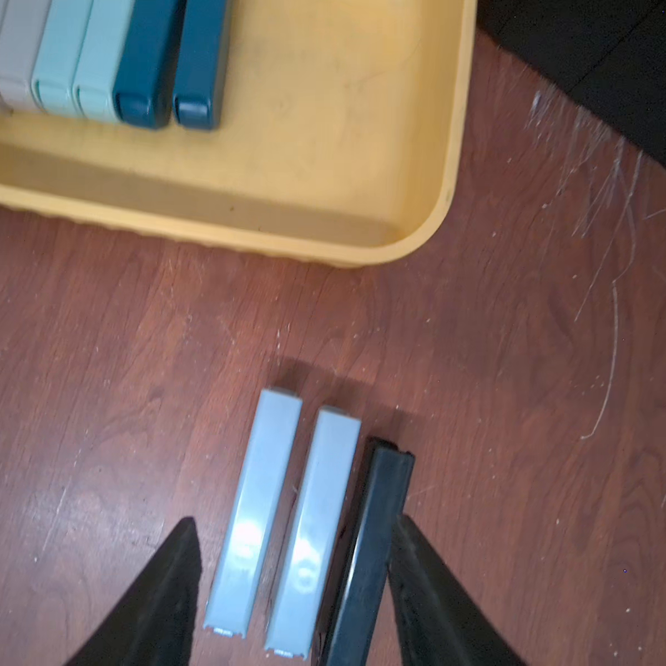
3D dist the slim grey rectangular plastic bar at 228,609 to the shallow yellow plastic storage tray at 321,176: 10.7 inches
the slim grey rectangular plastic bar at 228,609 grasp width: 1.0 inches
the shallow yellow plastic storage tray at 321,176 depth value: 11.1 inches
